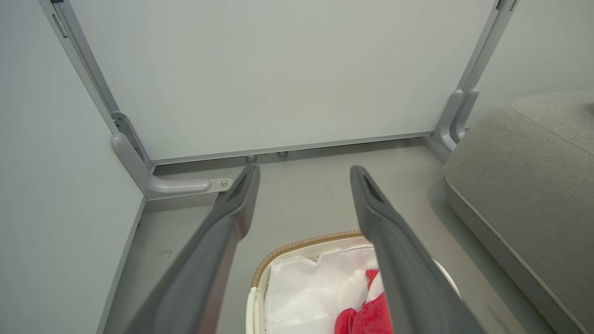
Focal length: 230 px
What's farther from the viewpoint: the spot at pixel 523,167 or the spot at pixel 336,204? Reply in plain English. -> The spot at pixel 336,204, I'd say.
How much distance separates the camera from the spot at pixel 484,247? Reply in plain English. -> About 55.0 cm from the camera.
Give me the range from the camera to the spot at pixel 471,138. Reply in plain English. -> It's roughly 50.4 cm from the lens.
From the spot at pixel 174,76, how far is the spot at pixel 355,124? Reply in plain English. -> Just about 50.9 cm.
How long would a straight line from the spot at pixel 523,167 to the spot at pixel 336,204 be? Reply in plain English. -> Best guess: 40.5 cm.
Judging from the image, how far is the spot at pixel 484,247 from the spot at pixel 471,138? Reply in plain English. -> Just about 28.2 cm.
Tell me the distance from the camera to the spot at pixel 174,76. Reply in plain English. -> That's 50.8 cm.
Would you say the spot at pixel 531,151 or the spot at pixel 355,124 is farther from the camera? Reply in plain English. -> That would be the spot at pixel 355,124.
